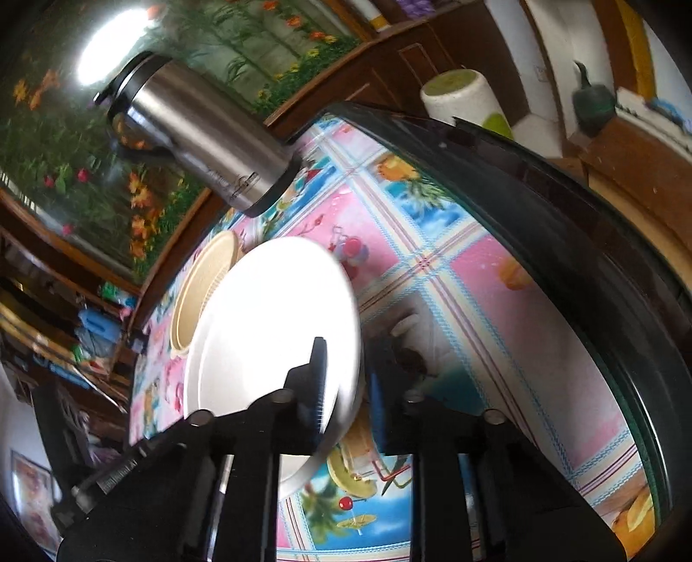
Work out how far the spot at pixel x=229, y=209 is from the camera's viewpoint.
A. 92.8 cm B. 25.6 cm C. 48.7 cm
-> C.
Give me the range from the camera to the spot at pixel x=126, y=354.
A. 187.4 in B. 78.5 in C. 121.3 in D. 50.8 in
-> D.
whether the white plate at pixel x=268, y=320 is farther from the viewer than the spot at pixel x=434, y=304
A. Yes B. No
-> A.
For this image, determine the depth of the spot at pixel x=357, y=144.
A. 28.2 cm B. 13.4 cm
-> A.
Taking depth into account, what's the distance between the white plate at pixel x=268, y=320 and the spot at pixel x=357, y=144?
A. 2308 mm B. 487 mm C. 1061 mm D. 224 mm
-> D.
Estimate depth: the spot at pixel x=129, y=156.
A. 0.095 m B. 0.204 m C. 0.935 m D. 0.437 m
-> B.
